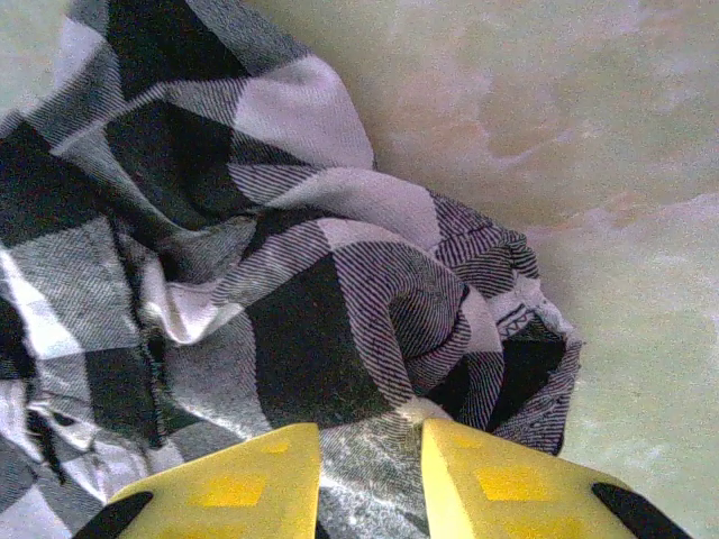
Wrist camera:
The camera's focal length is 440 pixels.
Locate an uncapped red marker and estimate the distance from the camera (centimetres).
not in frame
Range to the point at x=561, y=284? (Unit: centimetres) Round it.
~13cm
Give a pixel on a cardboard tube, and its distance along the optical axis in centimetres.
not in this picture
Point to the checked shirt, then give the depth in centimetres.
x=338, y=293, 10cm
